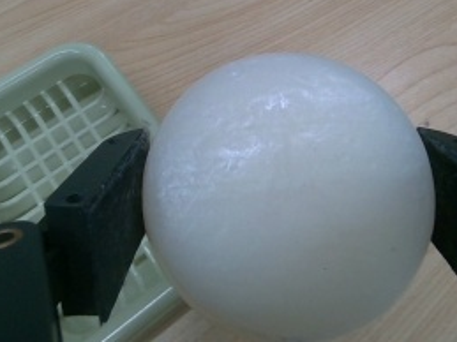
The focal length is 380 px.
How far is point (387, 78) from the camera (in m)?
0.21
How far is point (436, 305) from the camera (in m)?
0.17
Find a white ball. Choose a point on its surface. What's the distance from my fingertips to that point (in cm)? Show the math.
Where the fingertips would meet: at (272, 156), depth ≈ 11.4 cm
White ball: at (290, 193), depth ≈ 7.0 cm
Forward = object depth − fingertip depth = 7.0 − 11.4 = -4.4 cm
Right of the fingertips ≈ 0.0 cm
Down from the fingertips ≈ 0.4 cm
Distance = √(forward² + right² + down²) = √((-4.4)² + 0.0² + 0.4²) = 4.4 cm
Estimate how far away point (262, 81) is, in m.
0.08
